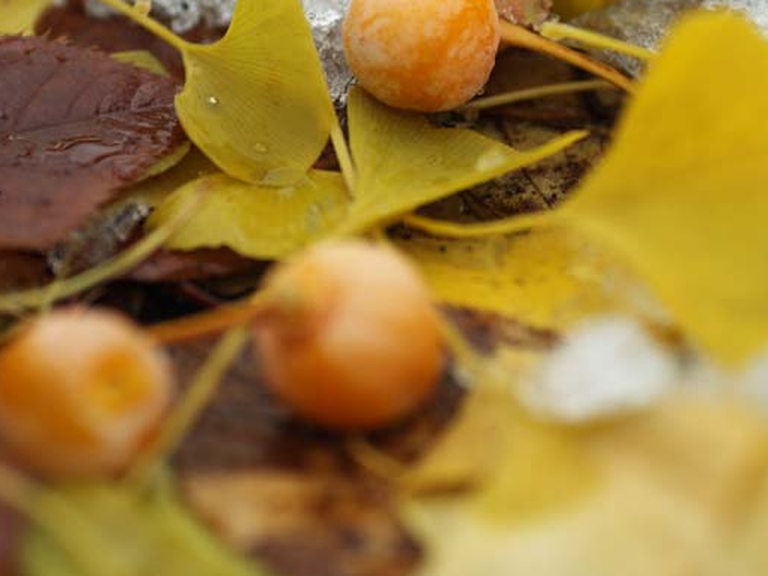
the fan-shaped ginkgo leaf @ [722, 187] depth estimate: 0.249 m
the round orange berry @ [349, 335] depth estimate: 0.244 m
the surface at [246, 411] depth estimate: 0.261 m
the yellow ginkgo leaf @ [588, 528] depth estimate: 0.226 m
the surface at [746, 521] depth estimate: 0.223 m
the surface at [309, 500] depth estimate: 0.248 m
